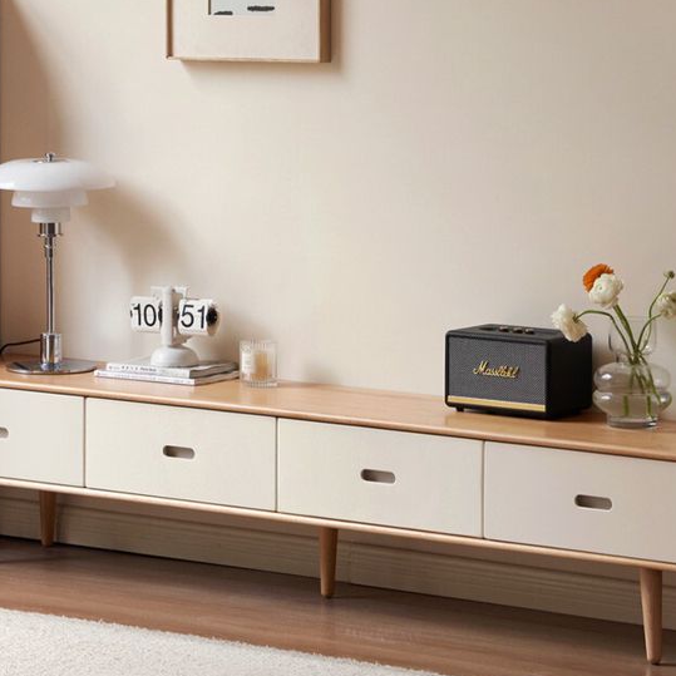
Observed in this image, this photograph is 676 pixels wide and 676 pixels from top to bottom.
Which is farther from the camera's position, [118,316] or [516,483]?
[118,316]

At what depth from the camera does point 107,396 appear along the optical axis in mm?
6063

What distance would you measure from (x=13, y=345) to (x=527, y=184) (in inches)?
66.2

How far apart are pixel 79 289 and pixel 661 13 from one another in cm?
189

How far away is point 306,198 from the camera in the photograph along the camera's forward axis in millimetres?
6235

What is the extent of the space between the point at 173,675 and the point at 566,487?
0.85 m

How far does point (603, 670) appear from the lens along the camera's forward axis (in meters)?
5.25

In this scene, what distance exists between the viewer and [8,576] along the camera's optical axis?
6324 mm

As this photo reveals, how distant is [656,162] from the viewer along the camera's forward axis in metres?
5.57

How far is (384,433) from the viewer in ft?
18.3

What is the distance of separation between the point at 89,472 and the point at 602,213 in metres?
1.34

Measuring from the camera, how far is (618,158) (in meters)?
5.63

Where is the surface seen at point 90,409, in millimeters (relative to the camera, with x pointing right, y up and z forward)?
(-561, -162, 6108)

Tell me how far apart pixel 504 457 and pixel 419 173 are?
0.89 meters

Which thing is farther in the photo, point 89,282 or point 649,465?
point 89,282

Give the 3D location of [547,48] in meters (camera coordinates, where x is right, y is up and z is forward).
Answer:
(0.44, 0.61, 5.71)

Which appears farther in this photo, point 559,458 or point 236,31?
point 236,31

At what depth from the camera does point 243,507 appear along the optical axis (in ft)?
19.2

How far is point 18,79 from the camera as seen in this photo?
267 inches

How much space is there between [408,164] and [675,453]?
1213 millimetres

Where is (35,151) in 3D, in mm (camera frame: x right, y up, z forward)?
(-760, 470, 6775)
